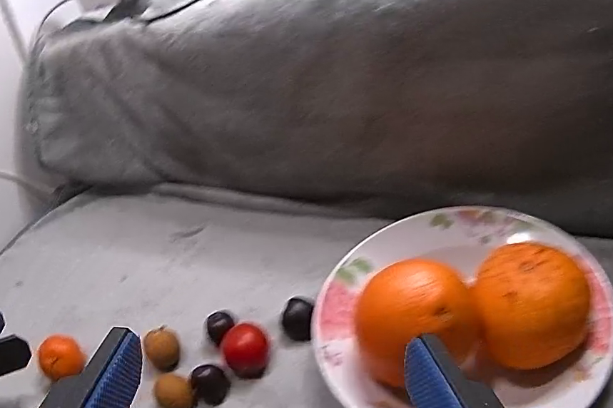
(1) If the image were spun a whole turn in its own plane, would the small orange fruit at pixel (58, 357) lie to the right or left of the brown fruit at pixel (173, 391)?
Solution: left
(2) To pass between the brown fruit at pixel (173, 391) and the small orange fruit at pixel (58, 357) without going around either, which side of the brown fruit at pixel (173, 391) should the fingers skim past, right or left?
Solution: left
